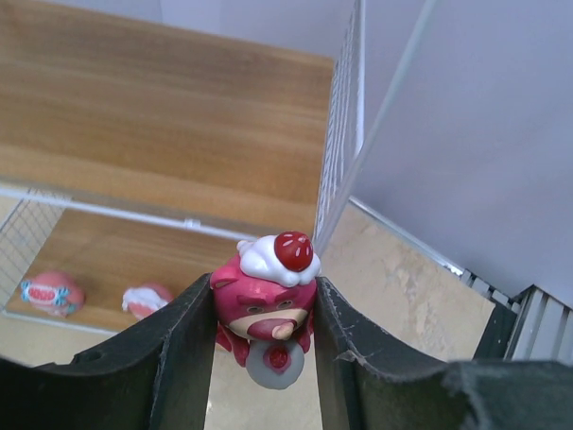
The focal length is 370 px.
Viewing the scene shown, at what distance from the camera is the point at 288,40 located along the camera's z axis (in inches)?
20.05

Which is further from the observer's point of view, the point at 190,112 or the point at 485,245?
the point at 485,245

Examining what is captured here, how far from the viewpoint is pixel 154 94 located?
0.263 m

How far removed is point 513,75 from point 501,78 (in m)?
0.011

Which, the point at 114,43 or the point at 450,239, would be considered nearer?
the point at 114,43

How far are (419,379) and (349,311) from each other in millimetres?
70

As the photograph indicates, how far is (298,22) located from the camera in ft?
1.585

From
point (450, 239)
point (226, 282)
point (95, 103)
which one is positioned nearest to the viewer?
point (226, 282)

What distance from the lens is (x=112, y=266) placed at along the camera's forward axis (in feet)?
1.420

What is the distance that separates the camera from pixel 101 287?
0.415 meters

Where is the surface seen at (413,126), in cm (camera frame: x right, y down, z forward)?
(16.2, -11.3, 47.1)

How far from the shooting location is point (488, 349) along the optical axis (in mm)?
465

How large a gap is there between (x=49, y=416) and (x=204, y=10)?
2.106 ft

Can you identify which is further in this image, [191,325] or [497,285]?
[497,285]

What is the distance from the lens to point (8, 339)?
1.255ft

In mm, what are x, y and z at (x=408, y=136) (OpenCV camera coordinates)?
(159, -103, 485)

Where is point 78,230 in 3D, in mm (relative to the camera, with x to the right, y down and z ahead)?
(-259, 19, 454)

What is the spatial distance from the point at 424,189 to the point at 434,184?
0.017 meters

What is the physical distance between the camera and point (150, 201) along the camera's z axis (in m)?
0.208

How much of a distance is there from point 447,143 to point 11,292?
542 millimetres

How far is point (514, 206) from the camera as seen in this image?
1.487 ft

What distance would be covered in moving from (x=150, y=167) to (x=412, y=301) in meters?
0.384

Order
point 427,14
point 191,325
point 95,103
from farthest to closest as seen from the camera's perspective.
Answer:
point 427,14
point 95,103
point 191,325
